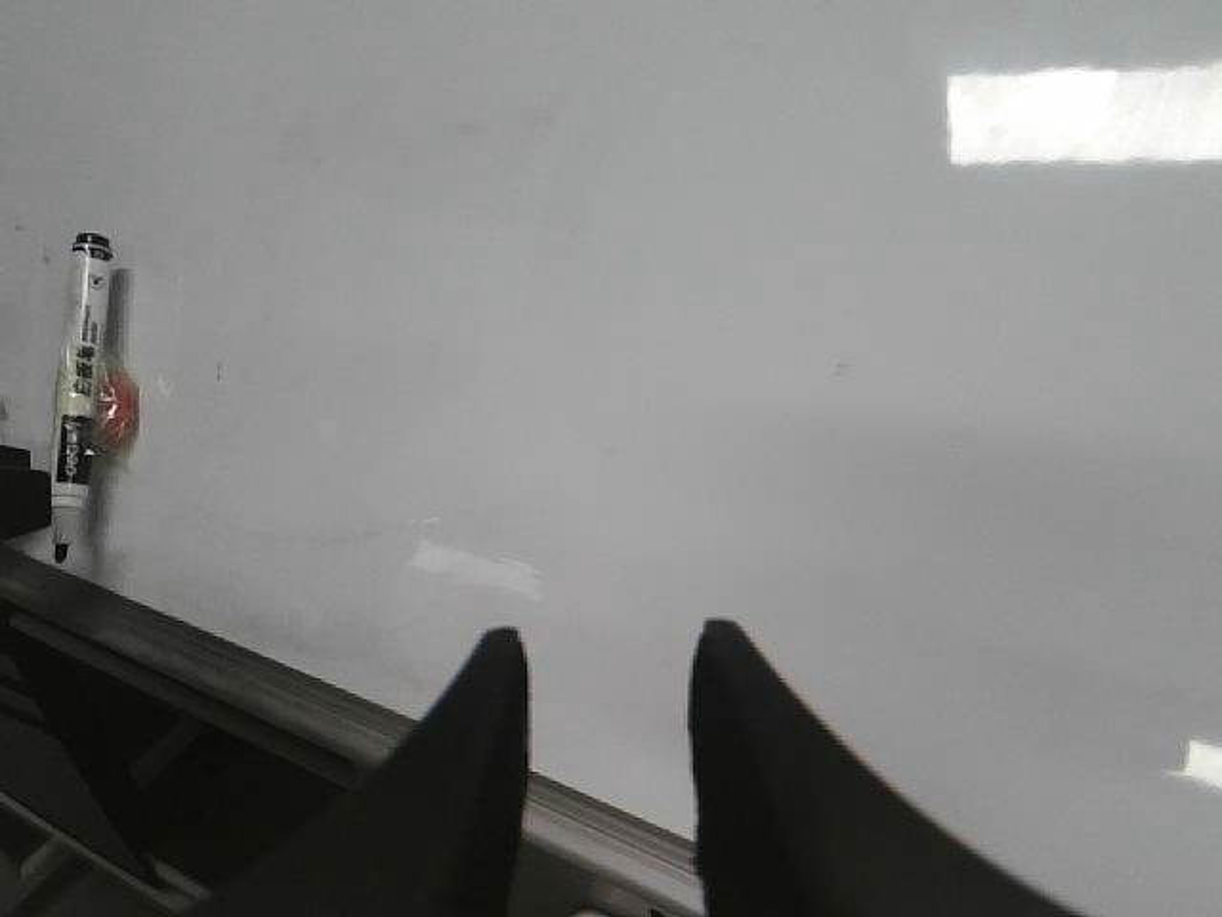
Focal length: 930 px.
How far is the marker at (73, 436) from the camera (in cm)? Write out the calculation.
Physical size ≈ 14.1 cm
Endpoints: (60, 562), (94, 234)
Size in pixels = √((94 - 60)² + (562 - 234)²) = 330 px
Depth = focal length · physical size / size in pixels = 930 · 14.1 / 330 = 39.7 cm
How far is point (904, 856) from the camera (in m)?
0.068
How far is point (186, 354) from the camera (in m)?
0.397
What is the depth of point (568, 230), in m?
0.328
